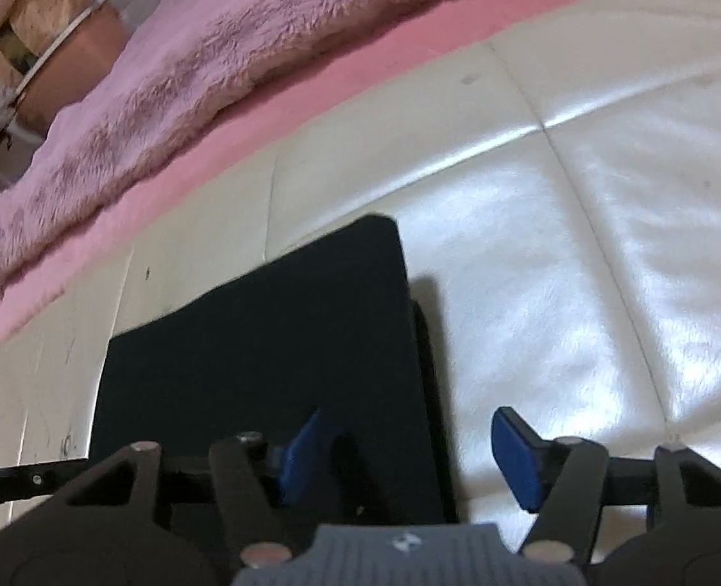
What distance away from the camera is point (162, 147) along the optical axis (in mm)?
497

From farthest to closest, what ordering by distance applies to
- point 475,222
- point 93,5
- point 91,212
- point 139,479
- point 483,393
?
point 93,5 > point 91,212 > point 475,222 > point 483,393 > point 139,479

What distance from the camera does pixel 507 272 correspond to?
21.5 centimetres

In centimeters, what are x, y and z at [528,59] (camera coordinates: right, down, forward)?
(11.2, -16.2, 28.7)

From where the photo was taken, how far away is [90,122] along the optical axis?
1.675 ft

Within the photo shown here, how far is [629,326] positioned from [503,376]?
0.185 feet

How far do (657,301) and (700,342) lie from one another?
2.6 cm

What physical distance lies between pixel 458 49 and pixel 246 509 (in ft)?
1.199

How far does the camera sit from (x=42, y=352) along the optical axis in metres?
0.518

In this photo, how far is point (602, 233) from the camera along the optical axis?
0.645ft

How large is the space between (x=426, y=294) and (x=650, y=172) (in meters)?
0.127

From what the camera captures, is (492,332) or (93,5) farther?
(93,5)

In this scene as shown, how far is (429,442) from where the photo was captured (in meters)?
0.162

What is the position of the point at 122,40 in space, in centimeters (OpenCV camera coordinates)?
(-112.1, -115.6, 179.2)

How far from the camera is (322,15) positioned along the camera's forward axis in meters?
0.394

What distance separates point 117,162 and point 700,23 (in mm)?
600

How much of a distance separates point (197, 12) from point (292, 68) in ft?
1.679

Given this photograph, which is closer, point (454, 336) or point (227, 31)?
point (454, 336)

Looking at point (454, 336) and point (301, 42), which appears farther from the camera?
point (301, 42)

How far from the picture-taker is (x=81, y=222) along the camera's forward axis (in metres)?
0.583

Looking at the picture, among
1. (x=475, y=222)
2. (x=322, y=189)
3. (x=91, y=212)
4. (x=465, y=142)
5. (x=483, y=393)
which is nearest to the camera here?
(x=483, y=393)

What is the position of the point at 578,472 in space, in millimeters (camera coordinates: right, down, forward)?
(39, 33, 77)

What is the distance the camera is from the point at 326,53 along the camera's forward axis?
0.433 meters
